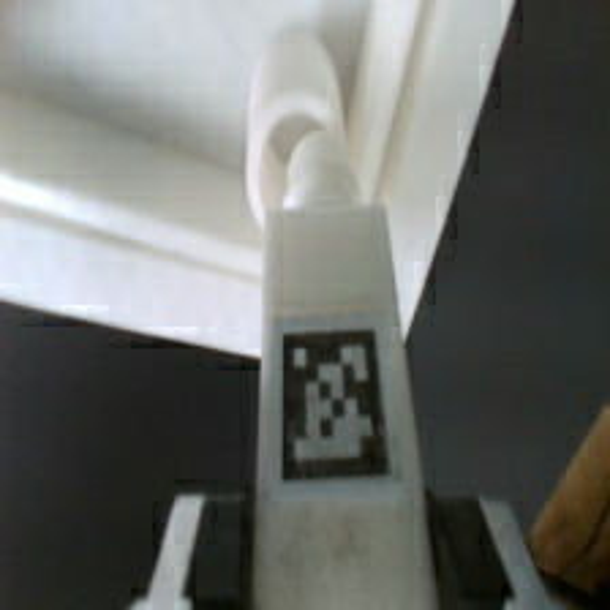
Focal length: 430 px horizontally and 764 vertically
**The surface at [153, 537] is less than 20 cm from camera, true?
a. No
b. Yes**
a.

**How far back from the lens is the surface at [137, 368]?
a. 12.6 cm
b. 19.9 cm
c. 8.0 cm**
b.

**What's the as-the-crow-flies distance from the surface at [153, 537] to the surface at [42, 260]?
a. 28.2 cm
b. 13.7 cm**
b.

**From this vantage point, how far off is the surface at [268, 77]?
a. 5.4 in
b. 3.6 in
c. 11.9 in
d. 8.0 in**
a.

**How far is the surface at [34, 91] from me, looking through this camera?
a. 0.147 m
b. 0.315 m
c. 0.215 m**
a.

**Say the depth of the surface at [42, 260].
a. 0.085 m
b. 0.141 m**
b.

